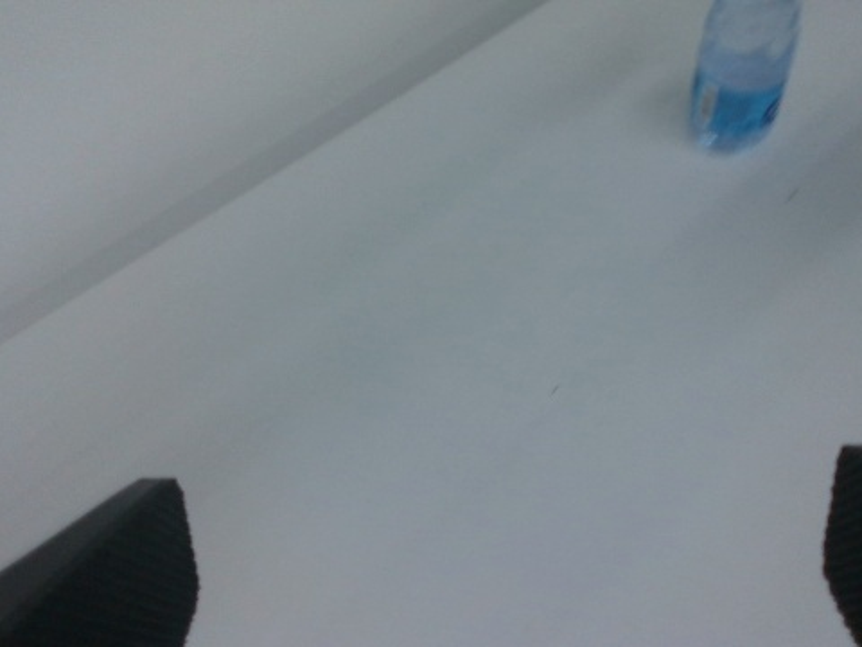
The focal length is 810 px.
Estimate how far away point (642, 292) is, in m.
0.541
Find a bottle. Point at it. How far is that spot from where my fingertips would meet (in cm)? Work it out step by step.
Where the fingertips would meet: at (507, 523), depth ≈ 11.9 cm
Bottle: at (744, 74), depth ≈ 56.4 cm
Ahead = object depth − fingertip depth = 56.4 − 11.9 = 44.5 cm
Right of the fingertips ≈ 17.7 cm
Down from the fingertips ≈ -20.4 cm
Straight-line distance = √(ahead² + right² + down²) = √(44.5² + 17.7² + (-20.4)²) = 52.1 cm
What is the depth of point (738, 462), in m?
0.466
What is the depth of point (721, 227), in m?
0.567
